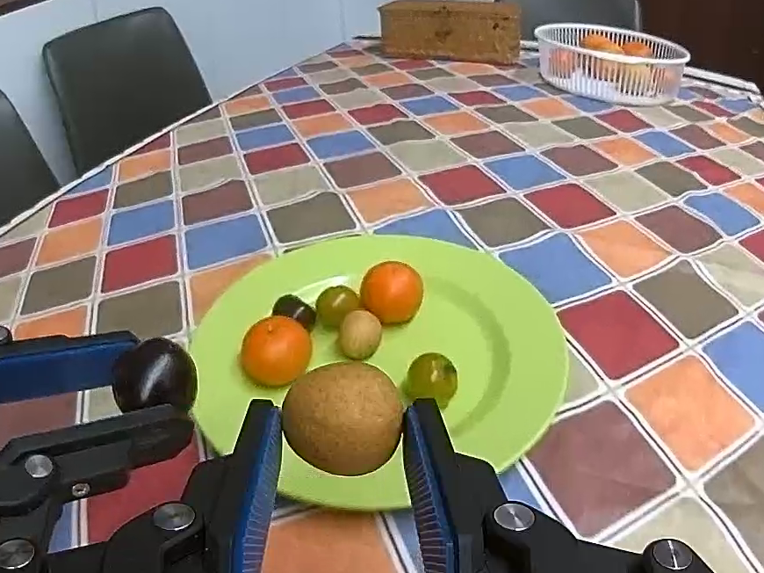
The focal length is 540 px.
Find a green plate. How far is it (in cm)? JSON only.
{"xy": [482, 315], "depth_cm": 33.5}
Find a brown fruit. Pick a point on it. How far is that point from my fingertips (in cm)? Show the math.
Where the fingertips would meet: pixel (346, 417), depth ≈ 12.9 cm
Brown fruit: pixel (341, 409), depth ≈ 11.7 cm
Forward = object depth − fingertip depth = 11.7 − 12.9 = -1.2 cm
Right of the fingertips ≈ -0.1 cm
Down from the fingertips ≈ -0.5 cm
Total distance = √(forward² + right² + down²) = √((-1.2)² + (-0.1)² + (-0.5)²) = 1.3 cm
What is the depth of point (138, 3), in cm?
115.7
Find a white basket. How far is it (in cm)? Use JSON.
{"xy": [638, 81], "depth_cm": 69.2}
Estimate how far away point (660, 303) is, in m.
0.339
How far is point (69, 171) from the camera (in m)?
1.100
